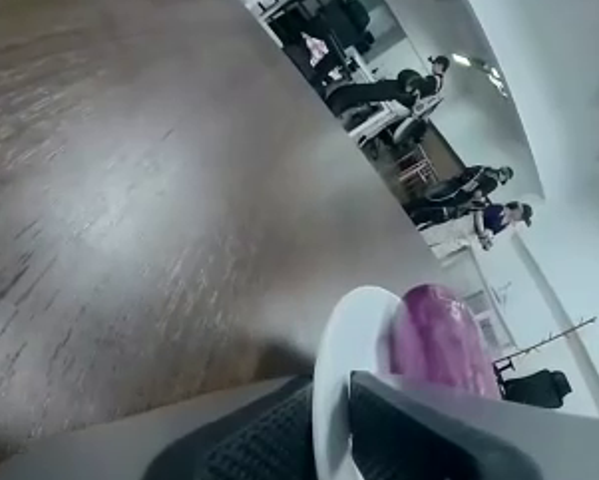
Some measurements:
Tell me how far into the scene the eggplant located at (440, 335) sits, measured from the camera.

Close to 14 centimetres.

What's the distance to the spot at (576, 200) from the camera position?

Maybe 344 centimetres.

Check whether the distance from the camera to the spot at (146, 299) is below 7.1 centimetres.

no

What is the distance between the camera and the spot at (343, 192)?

Approximately 35 centimetres.

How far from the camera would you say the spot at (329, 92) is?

Approximately 216 centimetres.

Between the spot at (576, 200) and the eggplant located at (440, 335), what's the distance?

It comes to 527 centimetres.

